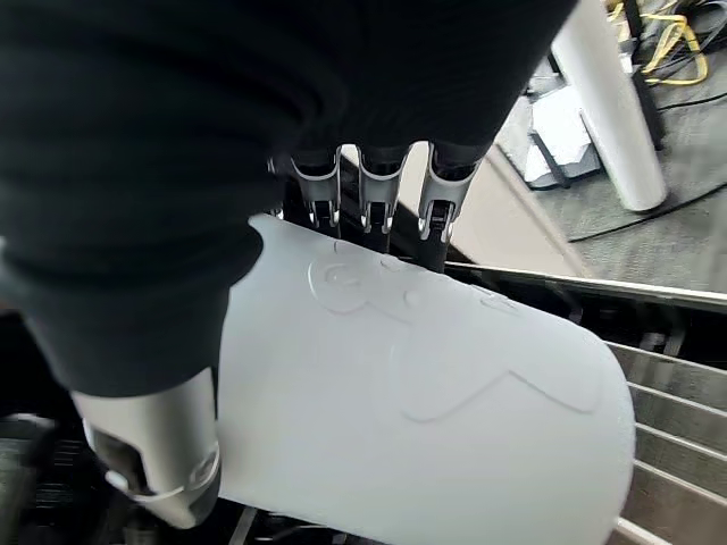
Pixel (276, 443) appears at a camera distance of 4 inches.
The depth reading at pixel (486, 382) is 4 inches.
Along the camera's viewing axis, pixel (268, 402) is 4 inches out.
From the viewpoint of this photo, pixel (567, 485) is 4 inches away.
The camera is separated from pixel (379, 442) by 4 inches.
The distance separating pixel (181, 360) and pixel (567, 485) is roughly 4 inches.
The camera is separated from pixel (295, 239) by 4 inches.
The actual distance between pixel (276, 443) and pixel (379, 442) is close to 1 inch.
